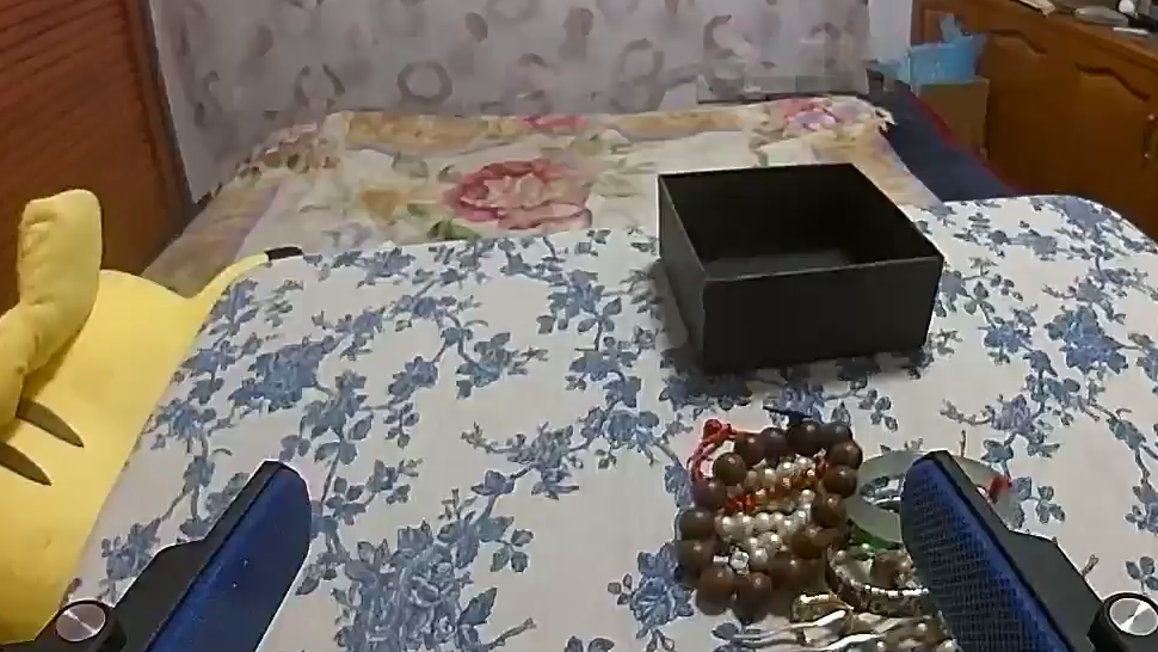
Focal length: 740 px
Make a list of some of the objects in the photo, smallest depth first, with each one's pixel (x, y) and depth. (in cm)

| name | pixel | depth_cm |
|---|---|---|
| black open box | [781, 265] | 46.3 |
| brown wooden cabinet | [1023, 73] | 172.2 |
| cardboard box | [961, 106] | 187.0 |
| blue plastic bag | [953, 59] | 188.4 |

